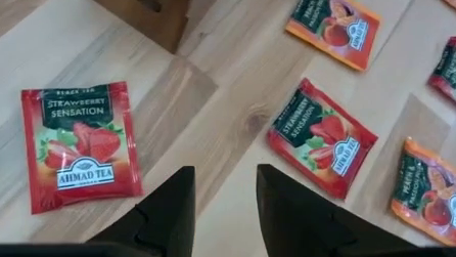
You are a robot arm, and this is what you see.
**Determine whether the orange sachet at (x=331, y=23) is narrower than 30 millimetres. Return JSON.**
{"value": false}

**How far is the red strawberry sachet at (x=81, y=152) from me, looking through this camera, in millimetres? Return JSON.**
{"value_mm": 202}

**Hey, how wide's the red strawberry sachet at (x=81, y=152), in millimetres? Return JSON.**
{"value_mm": 63}

**What's the z-distance of the orange sachet at (x=331, y=23) from the camera, in millimetres? Return JSON.**
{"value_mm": 278}

